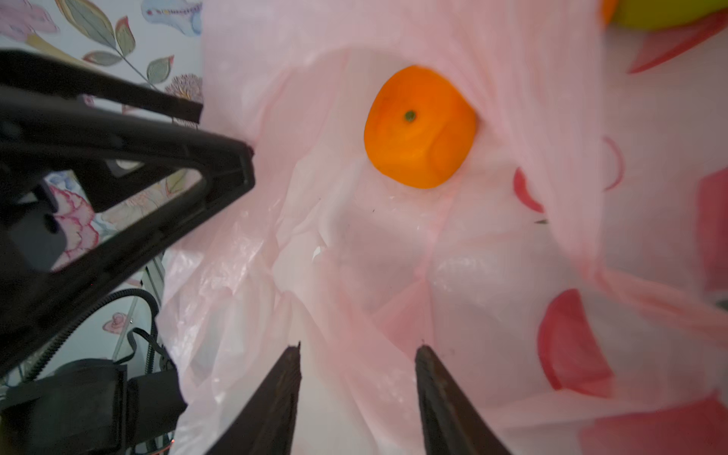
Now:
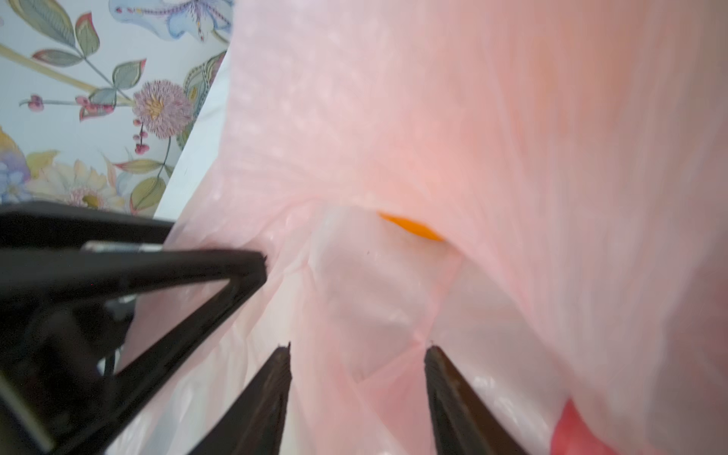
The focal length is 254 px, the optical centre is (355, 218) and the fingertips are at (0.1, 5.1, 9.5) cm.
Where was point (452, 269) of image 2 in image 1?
[445, 210]
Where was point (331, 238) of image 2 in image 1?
[340, 205]
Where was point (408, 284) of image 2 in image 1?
[409, 229]
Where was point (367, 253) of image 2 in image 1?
[372, 211]
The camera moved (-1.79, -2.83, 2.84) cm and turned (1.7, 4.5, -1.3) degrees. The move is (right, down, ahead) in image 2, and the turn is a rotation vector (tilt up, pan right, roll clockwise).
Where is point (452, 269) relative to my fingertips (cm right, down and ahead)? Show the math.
Same point in image 1: (445, 210)
Lens distortion: small, but non-square pixels can throw off triangulation
Estimated depth ≈ 16.2 cm
Right of the camera ≈ 6.2 cm
Down from the camera ≈ 3.0 cm
From the fingertips = (right, down, depth) - fingertips = (6.2, 3.0, 16.2) - (0.1, 5.1, 9.5) = (6.1, -2.1, 6.7) cm
Between the fingers? no
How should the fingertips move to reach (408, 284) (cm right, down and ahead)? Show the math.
Same point in image 1: (409, 229)
Lens distortion: small, but non-square pixels can throw off triangulation
Estimated depth ≈ 17.4 cm
Right of the camera ≈ 3.6 cm
Down from the camera ≈ 4.2 cm
From the fingertips = (right, down, depth) - fingertips = (3.6, 4.2, 17.4) - (0.1, 5.1, 9.5) = (3.5, -0.9, 7.9) cm
Between the fingers? no
